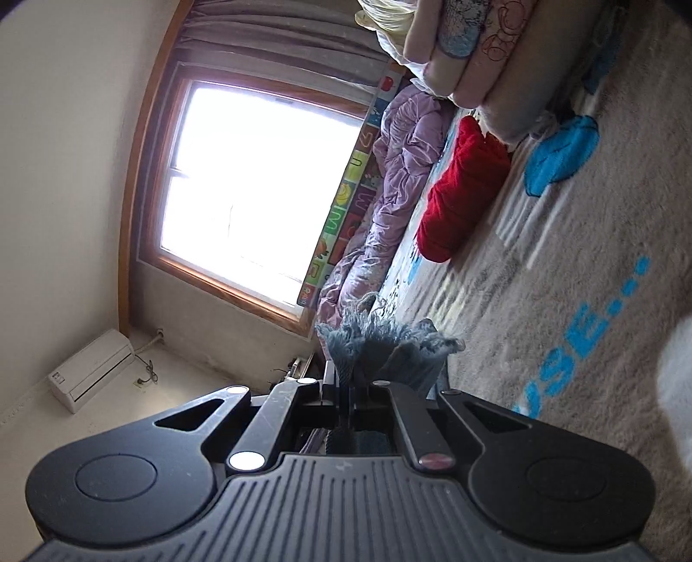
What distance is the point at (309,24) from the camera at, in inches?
Somewhere near 55 inches.
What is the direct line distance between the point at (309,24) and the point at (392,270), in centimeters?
That's roughly 154 centimeters.
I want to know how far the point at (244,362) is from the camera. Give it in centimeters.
Around 254 centimeters.
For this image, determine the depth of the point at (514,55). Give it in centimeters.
Roughly 19 centimeters from the viewpoint.
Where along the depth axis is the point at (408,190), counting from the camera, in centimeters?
Depth: 141 centimeters.
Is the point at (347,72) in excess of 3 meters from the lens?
No
